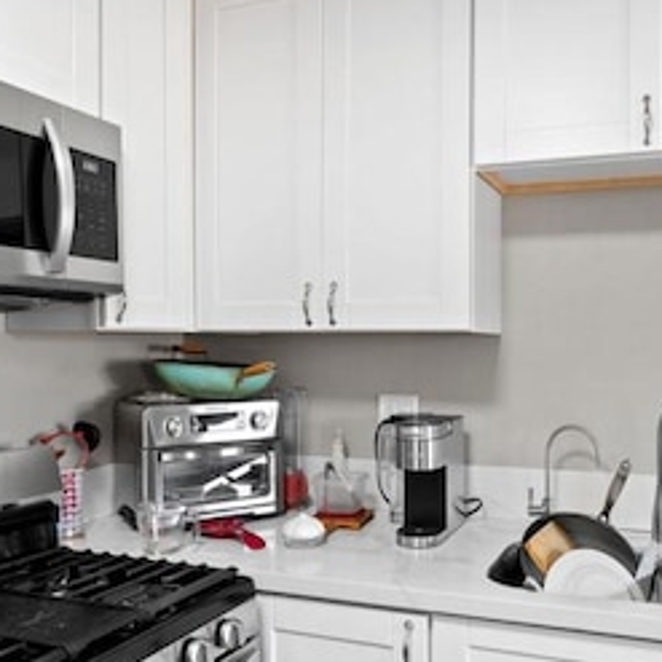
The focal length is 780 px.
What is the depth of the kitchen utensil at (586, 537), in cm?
171.3
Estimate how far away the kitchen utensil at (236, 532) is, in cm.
195.2
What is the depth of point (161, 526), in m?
1.95
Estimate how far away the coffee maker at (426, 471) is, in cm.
190.1
